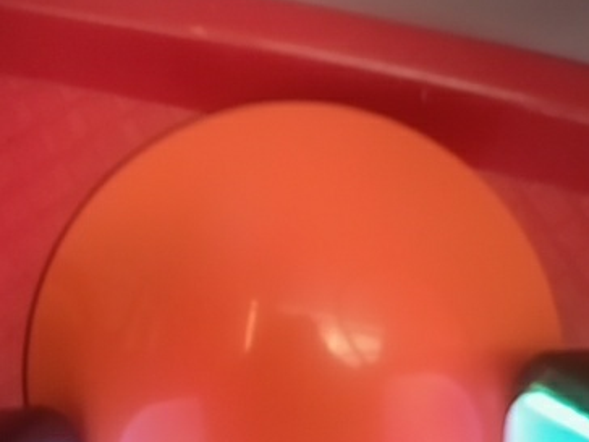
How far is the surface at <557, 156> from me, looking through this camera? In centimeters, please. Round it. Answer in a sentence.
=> The camera sees the surface at <557, 156> at a depth of 10 cm.
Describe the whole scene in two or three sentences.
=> A shiny, rounded orange object fills most of this slightly blurry close-up, with light reflecting off its lower part. Behind it is a red surface with a raised edge, and a bit of grey shows in the top right. Dark gripper tips peek in at the bottom corners, the right one with a bright teal area.
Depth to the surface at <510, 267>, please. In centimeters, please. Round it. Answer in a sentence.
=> The photo places the surface at <510, 267> at a depth of 7 cm.
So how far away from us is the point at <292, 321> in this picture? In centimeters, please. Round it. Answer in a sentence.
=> The distance between the lens and the point at <292, 321> is 7 cm.
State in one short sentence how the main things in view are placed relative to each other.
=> A smooth, round orange object is on a red surface, next to its raised red edge.
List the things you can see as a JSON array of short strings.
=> ["round orange object", "red surface with raised edge", "gripper tips", "grey background"]
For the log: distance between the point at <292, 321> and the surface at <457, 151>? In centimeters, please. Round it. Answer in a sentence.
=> Between the point at <292, 321> and the surface at <457, 151>, the distance is 6 cm.
